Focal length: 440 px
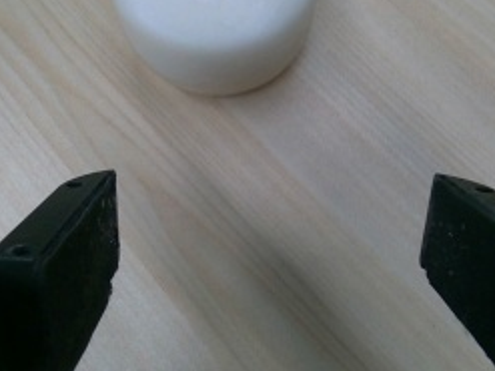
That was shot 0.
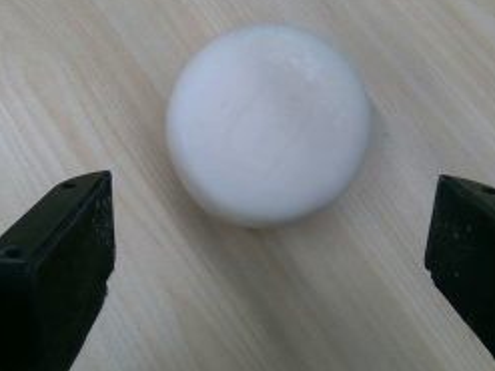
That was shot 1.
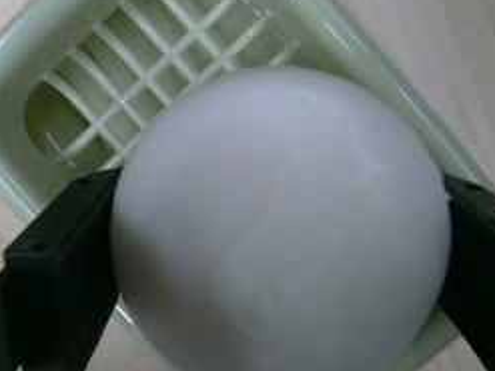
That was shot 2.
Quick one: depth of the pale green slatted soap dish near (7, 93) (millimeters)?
95 millimeters

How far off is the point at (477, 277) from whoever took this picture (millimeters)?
78 millimeters

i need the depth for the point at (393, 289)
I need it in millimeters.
73 millimeters

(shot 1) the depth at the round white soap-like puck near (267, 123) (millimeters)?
130 millimeters

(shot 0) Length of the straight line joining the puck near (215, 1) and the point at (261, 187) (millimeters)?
62 millimeters

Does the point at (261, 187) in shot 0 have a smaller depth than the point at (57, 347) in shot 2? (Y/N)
N

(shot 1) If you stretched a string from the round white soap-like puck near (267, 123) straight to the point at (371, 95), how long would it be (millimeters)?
61 millimeters

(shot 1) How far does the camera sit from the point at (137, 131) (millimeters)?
165 millimeters

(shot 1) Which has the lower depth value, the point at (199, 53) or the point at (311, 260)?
the point at (199, 53)

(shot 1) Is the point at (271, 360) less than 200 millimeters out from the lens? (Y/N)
Y

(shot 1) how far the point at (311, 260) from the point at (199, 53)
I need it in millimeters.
86 millimeters

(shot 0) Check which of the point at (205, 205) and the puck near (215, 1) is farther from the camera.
the point at (205, 205)

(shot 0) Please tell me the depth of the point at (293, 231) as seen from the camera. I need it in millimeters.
148 millimeters

